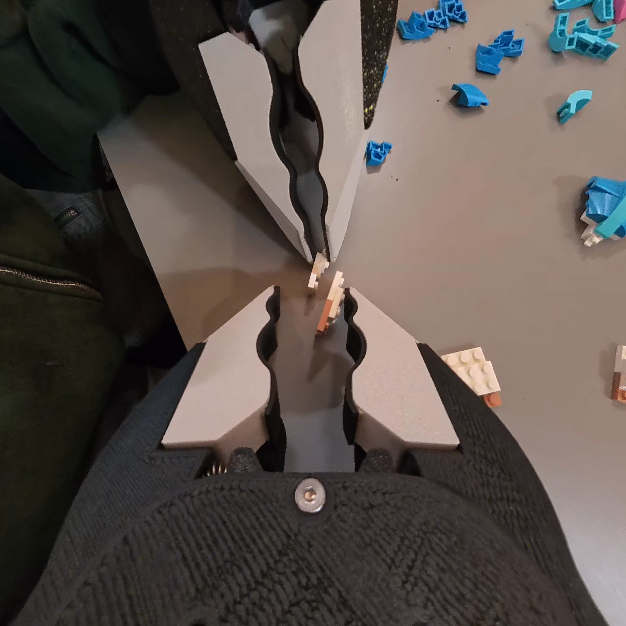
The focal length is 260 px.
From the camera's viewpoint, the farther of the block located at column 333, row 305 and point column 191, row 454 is the block located at column 333, row 305.
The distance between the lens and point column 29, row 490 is 143 mm.
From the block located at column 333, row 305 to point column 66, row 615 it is 118 mm.
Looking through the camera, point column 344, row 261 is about 161 mm away.
